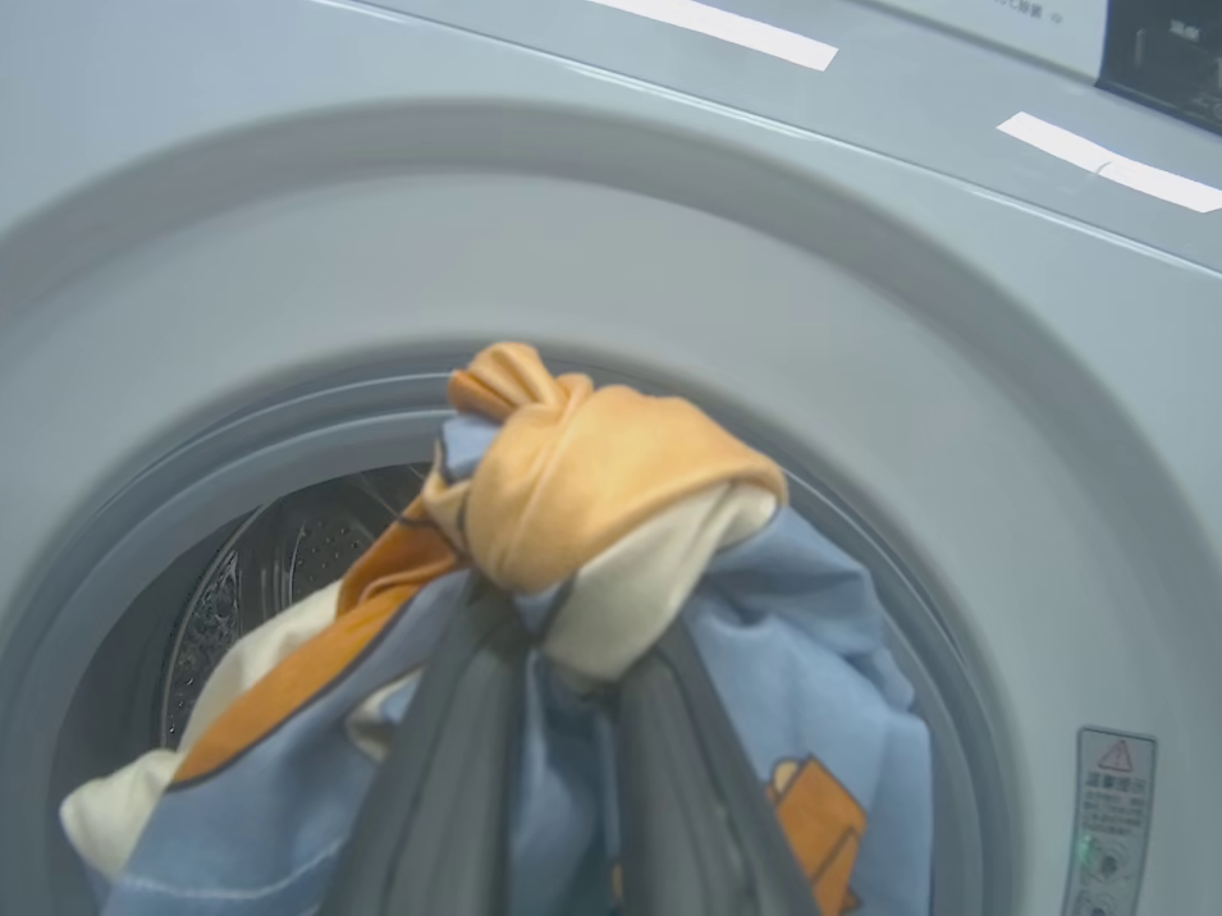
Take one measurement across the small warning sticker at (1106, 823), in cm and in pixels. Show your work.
Physical size ≈ 2.2 cm
Edge pixels: (1073, 820), (1150, 827)
Size in the image = √((1150 − 1073)² + (827 − 820)²) = 77 px
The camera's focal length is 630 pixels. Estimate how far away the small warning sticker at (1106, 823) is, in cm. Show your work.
Depth = focal length × physical size ÷ size in the image = 630 × 2.2 ÷ 77 = 18.0 cm
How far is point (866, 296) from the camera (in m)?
0.17
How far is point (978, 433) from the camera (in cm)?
16.3
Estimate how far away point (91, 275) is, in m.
0.17
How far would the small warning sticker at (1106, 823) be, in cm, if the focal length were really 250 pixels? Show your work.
Depth = focal length × physical size ÷ size in the image = 250 × 2.2 ÷ 77 = 7.1 cm
